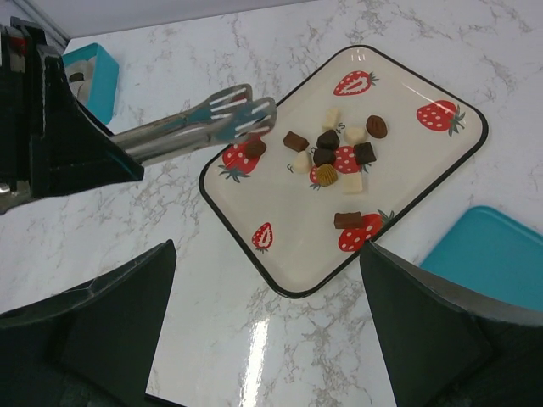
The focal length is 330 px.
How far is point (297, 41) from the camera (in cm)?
59.7
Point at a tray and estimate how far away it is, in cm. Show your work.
Location: (274, 209)
Endpoints: (240, 245), (431, 83)
Size in pixels = √((431 − 240)² + (245 − 83)²) = 250 px
Real size ≈ 35.3 cm
Depth = focal length × real size / size in pixels = 330 × 35.3 / 250 = 46.6 cm
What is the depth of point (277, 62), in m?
0.59
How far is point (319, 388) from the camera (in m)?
0.38
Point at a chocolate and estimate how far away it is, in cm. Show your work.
Location: (294, 142)
Endpoints: (285, 136), (306, 148)
Size in pixels = √((306 − 285)² + (148 − 136)²) = 24 px
Real size ≈ 3.6 cm
Depth = focal length × real size / size in pixels = 330 × 3.6 / 24 = 49.5 cm
